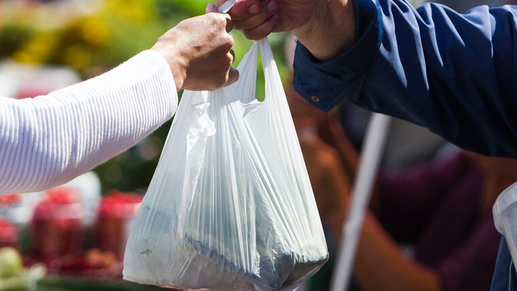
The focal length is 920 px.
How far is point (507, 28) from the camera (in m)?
0.820
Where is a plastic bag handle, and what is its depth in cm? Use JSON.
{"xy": [270, 71], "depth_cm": 81.9}
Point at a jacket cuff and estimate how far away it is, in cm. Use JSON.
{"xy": [351, 60], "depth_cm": 83.3}
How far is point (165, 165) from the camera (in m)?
0.794
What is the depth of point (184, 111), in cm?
81.0
